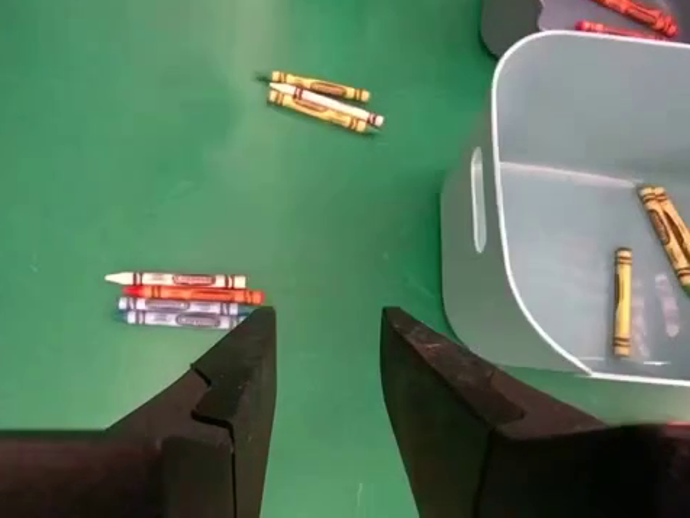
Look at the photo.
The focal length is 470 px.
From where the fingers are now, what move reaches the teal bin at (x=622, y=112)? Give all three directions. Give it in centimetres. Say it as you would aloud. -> Twenty-one centimetres to the right; three centimetres up; twenty-two centimetres forward.
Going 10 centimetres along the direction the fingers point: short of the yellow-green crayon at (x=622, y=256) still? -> Yep.
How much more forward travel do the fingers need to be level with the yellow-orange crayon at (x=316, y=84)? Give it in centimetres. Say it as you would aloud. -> Thirty centimetres.
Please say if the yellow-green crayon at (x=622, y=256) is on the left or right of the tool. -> Right.
